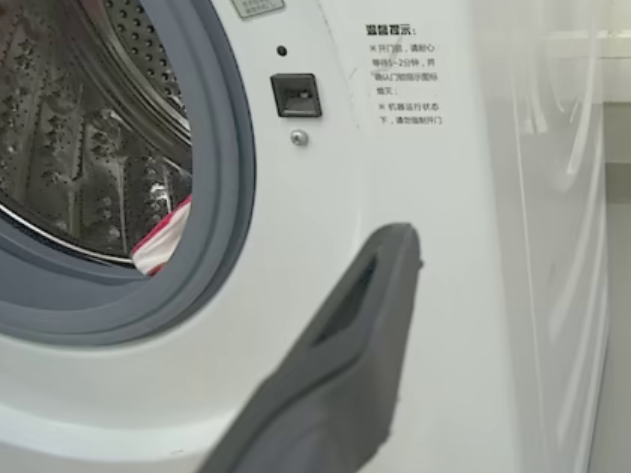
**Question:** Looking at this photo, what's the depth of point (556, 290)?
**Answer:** About 48.5 centimeters.

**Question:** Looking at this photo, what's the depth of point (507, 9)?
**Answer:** About 33.8 centimeters.

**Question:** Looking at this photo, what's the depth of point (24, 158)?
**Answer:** About 79.1 centimeters.

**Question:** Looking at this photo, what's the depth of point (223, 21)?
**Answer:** About 37.4 centimeters.

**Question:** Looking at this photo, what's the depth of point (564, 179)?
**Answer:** About 49.3 centimeters.

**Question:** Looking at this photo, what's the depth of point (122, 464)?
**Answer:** About 55.7 centimeters.

